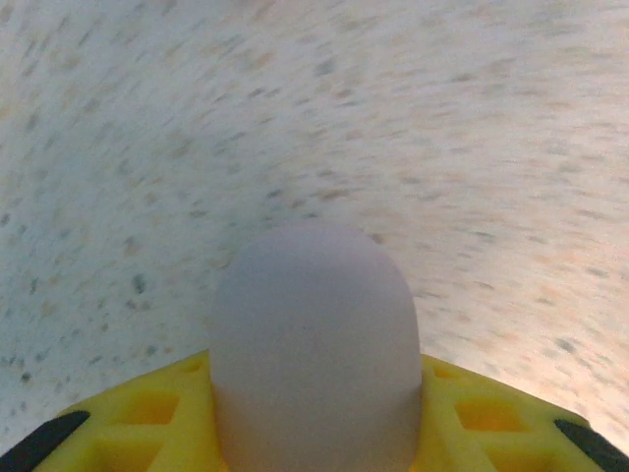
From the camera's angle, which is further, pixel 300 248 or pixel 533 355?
pixel 533 355

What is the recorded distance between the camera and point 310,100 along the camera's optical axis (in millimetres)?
116

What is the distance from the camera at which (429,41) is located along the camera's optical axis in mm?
119

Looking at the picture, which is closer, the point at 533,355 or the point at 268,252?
the point at 268,252

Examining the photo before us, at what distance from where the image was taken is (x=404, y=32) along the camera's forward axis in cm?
11.9

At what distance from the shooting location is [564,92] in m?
0.124

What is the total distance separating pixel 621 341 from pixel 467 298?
5.6 centimetres

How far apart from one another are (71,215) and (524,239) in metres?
0.139

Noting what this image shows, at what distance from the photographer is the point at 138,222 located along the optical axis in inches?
4.40

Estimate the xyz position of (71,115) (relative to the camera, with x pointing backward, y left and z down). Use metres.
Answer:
(-0.110, 0.071, -0.035)

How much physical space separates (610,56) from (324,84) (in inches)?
3.77

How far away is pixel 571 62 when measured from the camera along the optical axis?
124 millimetres

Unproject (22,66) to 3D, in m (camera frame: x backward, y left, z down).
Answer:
(-0.108, 0.084, -0.048)

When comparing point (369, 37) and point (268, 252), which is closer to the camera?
point (268, 252)

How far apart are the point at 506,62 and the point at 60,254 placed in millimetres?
149

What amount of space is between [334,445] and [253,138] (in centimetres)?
8.4

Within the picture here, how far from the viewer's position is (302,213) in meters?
0.116

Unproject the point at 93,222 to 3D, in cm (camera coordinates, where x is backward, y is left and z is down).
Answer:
(-11.1, 6.4, -0.4)

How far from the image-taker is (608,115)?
0.411 feet

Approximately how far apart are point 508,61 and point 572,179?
44mm

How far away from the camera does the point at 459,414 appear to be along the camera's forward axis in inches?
2.62
